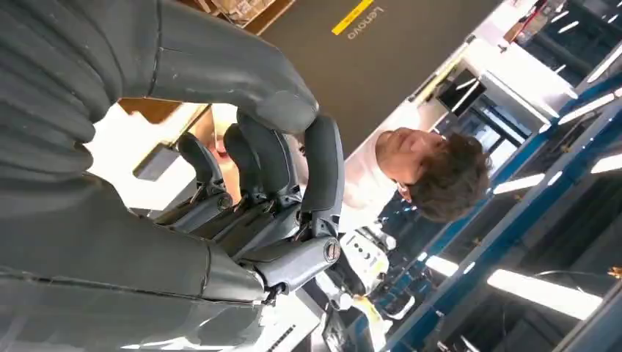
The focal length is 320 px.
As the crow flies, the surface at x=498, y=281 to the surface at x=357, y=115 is three hundred forty centimetres.
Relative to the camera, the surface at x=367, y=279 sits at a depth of two hundred four centimetres.
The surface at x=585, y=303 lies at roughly two hundred five centimetres from the camera.
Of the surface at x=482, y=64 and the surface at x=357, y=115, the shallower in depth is the surface at x=357, y=115.
